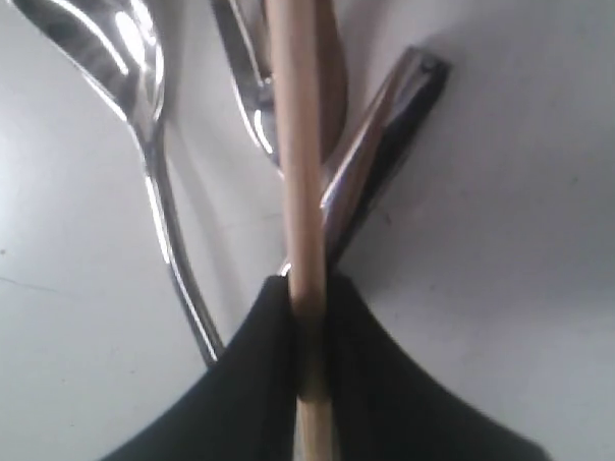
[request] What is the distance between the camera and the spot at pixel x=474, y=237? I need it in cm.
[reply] I'd estimate 12.9 centimeters.
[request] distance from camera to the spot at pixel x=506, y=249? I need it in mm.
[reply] The camera is 128 millimeters from the spot at pixel x=506, y=249.
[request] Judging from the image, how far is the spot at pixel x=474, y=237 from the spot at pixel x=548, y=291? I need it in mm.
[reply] About 23 millimeters apart.
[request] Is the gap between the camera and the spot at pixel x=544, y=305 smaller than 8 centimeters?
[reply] nope
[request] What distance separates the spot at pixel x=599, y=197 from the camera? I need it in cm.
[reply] Roughly 11.6 centimeters from the viewpoint.
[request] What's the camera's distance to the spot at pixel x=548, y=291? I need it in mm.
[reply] It's roughly 131 millimeters from the lens.
